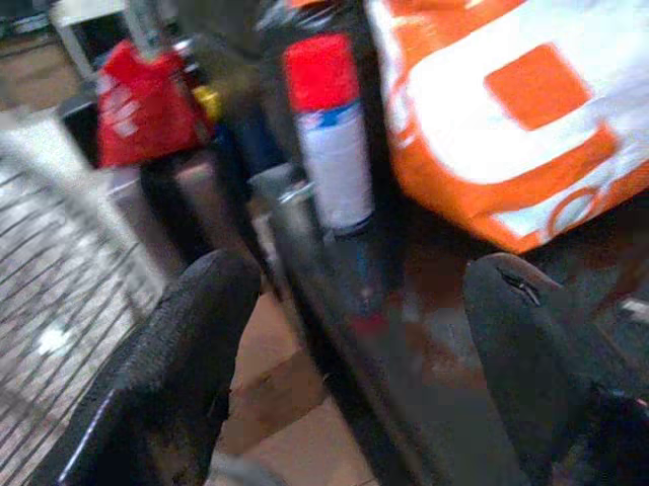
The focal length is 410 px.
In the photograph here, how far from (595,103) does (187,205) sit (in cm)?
76.5

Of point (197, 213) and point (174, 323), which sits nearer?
point (174, 323)

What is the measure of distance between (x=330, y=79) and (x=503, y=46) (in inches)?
5.46

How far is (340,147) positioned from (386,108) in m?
0.062

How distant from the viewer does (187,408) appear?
65mm

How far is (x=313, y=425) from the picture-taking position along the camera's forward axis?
86.9 centimetres

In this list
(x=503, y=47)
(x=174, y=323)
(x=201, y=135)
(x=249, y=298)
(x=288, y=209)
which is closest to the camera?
(x=174, y=323)

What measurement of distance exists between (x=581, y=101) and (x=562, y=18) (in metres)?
0.060

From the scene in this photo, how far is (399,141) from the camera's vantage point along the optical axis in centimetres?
40.4

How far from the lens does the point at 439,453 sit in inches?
11.23

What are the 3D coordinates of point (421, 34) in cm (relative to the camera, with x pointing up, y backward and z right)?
(16.4, -32.1, 7.3)

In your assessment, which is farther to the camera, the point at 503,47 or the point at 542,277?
the point at 503,47

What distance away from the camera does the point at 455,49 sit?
0.983ft

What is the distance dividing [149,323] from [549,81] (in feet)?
1.033

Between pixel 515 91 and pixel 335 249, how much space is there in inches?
9.50

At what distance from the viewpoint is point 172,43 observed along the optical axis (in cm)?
85.6

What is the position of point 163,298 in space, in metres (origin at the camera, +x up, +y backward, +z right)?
(-0.010, -0.076, -0.030)

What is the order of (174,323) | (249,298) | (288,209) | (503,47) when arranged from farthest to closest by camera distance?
(288,209), (503,47), (249,298), (174,323)

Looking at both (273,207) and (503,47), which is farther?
(273,207)

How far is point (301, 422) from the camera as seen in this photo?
87.5cm

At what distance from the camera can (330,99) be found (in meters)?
0.364

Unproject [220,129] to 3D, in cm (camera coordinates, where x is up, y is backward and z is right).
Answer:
(25.5, -91.1, -23.7)

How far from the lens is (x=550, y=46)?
27.8 cm
